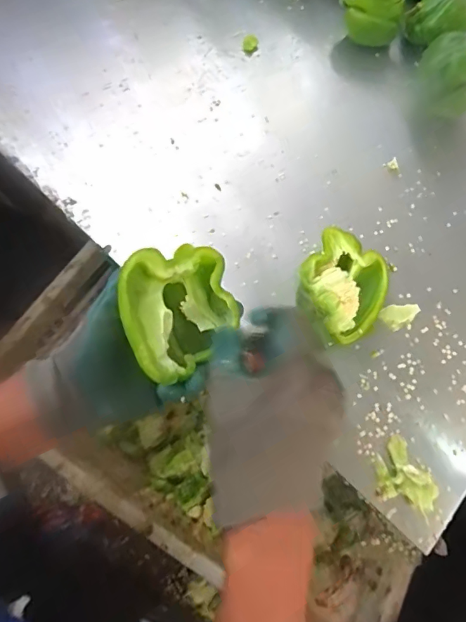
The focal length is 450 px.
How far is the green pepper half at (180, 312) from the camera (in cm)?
39.1
